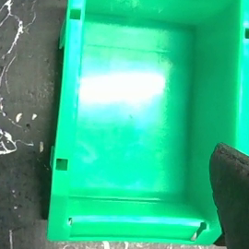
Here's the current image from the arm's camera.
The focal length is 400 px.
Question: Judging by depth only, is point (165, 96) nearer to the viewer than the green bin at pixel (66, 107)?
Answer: no

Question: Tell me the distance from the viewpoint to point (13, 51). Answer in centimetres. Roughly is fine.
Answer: 30

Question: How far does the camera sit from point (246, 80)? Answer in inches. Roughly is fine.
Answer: 10

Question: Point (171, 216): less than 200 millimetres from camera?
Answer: no

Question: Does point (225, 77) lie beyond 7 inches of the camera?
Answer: yes

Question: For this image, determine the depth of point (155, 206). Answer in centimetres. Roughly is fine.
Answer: 30

